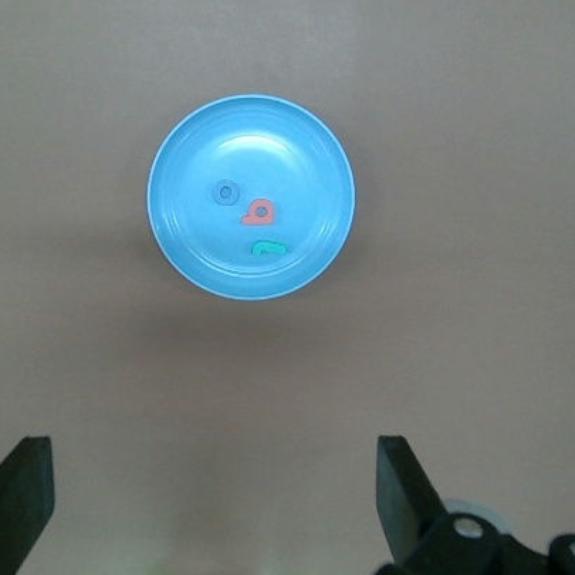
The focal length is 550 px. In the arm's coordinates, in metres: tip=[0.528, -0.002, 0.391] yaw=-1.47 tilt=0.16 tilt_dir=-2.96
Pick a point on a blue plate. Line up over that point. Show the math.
Blue plate: at (252, 183)
Going straight down, the gripper lands at: (235, 207)
Gap right in the image ≈ 0.017 m
Gap up in the image ≈ 0.022 m
Image right, in the arm's axes = (cos(yaw), sin(yaw)) = (cos(-1.47), sin(-1.47)) = (0.101, -0.995)
Image up, in the arm's axes = (-sin(yaw), cos(yaw)) = (0.995, 0.101)
Move = gap right * image right + gap up * image up = 0.017 * (0.101, -0.995) + 0.022 * (0.995, 0.101) = (0.024, -0.015) m
New position = tip + move = (0.528, -0.002) + (0.024, -0.015) = (0.552, -0.017) m
Length of the move = sqrt(0.024^2 + (-0.015)^2) = 0.028 m
Lined up to begin with (within 0.02 m)? 0.028 >= 0.02, so no
